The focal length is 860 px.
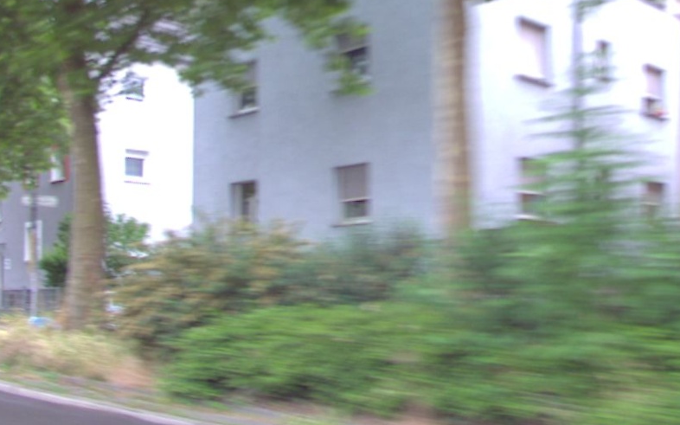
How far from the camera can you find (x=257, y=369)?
8.09m

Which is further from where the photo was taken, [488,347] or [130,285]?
[130,285]

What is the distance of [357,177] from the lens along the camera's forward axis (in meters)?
17.1

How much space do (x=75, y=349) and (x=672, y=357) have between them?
26.3 ft

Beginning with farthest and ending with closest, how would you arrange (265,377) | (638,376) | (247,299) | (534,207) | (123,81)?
(123,81) → (247,299) → (265,377) → (534,207) → (638,376)

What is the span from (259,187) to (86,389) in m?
11.9

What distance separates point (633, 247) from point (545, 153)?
1.03 meters

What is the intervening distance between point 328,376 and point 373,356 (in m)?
0.41

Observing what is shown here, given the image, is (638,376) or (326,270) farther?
(326,270)

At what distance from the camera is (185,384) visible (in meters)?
8.87

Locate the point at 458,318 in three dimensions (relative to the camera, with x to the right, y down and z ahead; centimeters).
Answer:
(93, 81, 666)

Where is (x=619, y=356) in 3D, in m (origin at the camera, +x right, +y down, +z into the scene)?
(1.89, 0.94, 5.60)

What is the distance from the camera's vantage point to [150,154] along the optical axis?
34618 millimetres

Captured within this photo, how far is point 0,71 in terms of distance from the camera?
16311mm

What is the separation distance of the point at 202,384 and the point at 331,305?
4.95 feet

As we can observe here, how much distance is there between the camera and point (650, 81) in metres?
19.5

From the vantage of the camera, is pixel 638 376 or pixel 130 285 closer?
pixel 638 376

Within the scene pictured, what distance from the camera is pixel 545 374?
19.2ft

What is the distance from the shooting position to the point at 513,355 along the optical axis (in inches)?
242

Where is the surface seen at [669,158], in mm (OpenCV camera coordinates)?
(7725, -1245, 19501)

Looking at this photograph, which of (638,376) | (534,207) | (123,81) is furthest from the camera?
(123,81)

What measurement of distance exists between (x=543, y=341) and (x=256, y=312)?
3.97 metres

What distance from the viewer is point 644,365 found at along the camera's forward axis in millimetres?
5519
